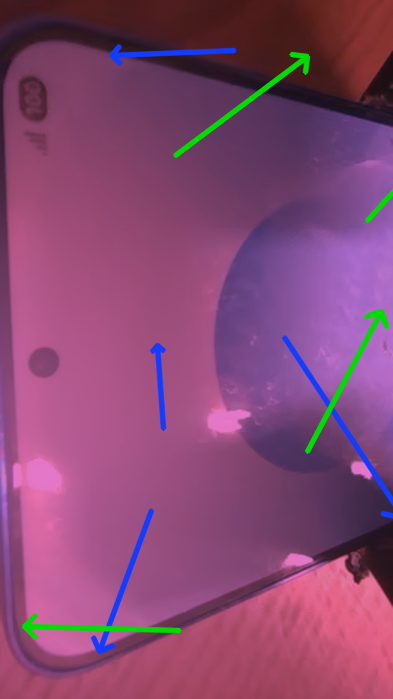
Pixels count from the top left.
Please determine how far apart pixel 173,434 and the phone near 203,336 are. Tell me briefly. They're about 15 millimetres apart.
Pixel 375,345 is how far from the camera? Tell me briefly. 87 millimetres.
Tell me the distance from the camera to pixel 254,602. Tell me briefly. It's about 89 millimetres away.
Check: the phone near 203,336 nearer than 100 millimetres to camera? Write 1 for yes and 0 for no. 1
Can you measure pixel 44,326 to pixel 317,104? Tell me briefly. ~58 millimetres
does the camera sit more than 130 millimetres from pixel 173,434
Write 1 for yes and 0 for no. 0
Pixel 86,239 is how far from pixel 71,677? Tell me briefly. Around 63 millimetres, point to point.
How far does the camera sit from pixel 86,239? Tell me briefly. Around 63 millimetres.
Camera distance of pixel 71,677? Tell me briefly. That's 73 millimetres.
